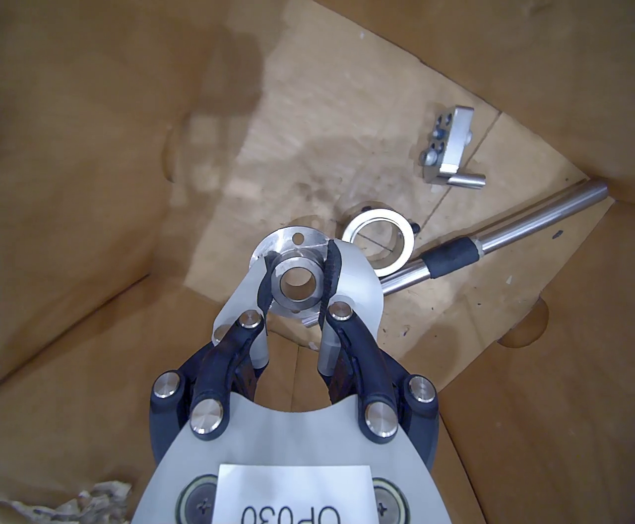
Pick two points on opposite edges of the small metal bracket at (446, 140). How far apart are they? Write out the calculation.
True size ≈ 4.2 cm
Opposite edges: (442, 113), (454, 185)
Size in the image = sqrt((454 - 442)^2 + (185 - 113)^2) = 73 px
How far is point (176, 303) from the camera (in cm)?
18.0
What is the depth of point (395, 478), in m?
0.062
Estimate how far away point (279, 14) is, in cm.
12.5
